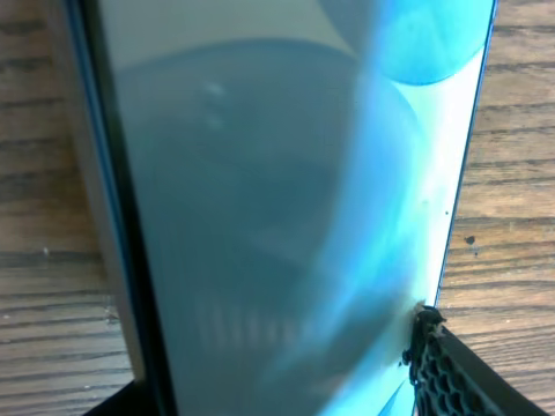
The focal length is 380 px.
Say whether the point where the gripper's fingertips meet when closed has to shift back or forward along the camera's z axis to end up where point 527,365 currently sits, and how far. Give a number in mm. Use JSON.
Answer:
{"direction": "forward", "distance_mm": 31}

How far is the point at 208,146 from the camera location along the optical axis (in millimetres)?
69

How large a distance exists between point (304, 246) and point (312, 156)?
0.020 m

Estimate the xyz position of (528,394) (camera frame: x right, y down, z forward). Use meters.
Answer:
(0.095, 0.071, 0.134)

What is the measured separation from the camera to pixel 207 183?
0.072m

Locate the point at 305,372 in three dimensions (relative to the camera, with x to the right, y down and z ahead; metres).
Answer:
(0.007, 0.041, 0.094)

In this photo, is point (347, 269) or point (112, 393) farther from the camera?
point (112, 393)

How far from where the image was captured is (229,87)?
0.065m

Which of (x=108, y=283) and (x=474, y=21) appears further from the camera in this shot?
(x=108, y=283)

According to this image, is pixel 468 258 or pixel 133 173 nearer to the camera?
pixel 133 173

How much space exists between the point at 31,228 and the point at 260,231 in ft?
0.164

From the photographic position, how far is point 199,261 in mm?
79

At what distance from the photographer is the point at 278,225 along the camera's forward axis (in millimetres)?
77

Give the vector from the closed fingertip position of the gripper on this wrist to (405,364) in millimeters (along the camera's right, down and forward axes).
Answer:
(28, 9, 5)

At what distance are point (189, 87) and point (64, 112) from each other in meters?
0.028

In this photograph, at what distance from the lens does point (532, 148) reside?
9.1 cm

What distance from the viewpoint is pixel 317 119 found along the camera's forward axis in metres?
0.069

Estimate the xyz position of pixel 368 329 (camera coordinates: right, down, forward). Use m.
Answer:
(0.023, 0.030, 0.091)

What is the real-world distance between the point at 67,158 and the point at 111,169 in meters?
0.012

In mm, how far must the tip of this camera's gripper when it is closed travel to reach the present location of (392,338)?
23

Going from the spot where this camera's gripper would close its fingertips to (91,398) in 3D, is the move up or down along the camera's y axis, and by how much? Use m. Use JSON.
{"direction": "down", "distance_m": 0.018}

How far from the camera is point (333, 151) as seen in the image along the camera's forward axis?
0.234 ft

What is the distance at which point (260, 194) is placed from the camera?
0.241 feet

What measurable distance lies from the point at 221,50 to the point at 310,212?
0.111ft

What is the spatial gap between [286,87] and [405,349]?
2.91 inches
